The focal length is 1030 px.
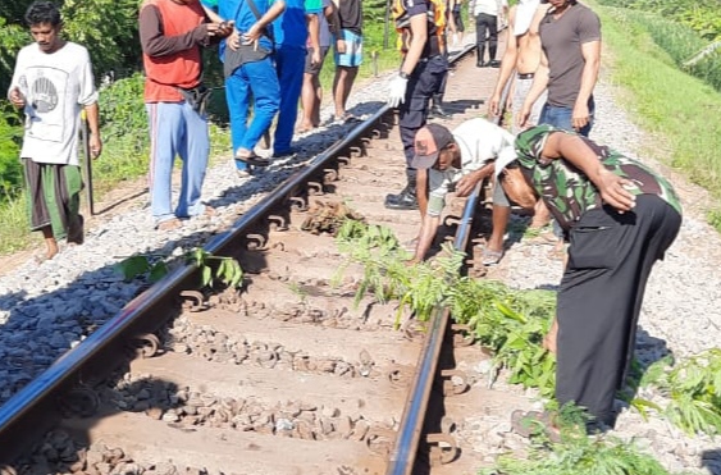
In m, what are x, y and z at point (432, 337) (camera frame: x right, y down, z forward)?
(0.37, 0.50, 5.21)

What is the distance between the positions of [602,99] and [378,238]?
11.5 meters

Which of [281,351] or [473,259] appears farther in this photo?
[473,259]

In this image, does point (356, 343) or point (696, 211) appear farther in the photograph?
point (696, 211)

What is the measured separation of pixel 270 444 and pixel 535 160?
1.73 m

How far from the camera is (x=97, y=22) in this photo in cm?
2597

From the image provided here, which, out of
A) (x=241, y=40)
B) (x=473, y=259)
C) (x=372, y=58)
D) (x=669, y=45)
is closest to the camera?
(x=473, y=259)

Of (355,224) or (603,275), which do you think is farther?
(355,224)

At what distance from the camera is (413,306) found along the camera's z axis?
229 inches

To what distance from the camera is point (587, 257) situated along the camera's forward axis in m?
4.46

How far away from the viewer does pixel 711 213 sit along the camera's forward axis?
31.8 feet

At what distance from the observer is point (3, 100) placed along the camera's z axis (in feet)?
74.9

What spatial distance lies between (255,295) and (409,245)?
1648mm

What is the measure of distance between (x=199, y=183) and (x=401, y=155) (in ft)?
11.0

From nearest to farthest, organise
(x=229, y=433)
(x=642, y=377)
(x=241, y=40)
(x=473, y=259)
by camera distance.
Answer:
1. (x=229, y=433)
2. (x=642, y=377)
3. (x=473, y=259)
4. (x=241, y=40)

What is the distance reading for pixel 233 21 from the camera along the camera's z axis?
9.82m

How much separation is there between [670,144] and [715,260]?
18.7 ft

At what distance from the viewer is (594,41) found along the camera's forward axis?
7795mm

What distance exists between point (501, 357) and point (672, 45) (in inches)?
1368

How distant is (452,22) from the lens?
21.1m

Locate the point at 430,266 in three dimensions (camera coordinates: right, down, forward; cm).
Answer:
(43, 18, 620)

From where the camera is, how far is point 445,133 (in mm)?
6480

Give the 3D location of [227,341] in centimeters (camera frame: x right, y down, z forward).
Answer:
(-69, 54, 544)
